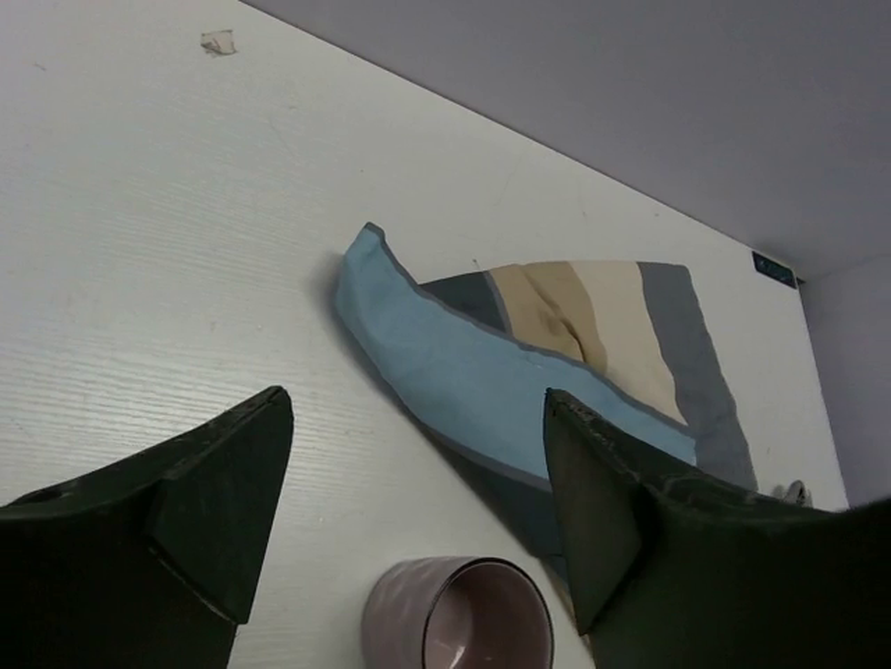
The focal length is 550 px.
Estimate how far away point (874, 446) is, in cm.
72.9
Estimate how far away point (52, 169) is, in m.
0.330
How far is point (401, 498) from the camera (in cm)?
38.3
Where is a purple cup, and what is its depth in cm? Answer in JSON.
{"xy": [425, 630], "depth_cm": 28.2}
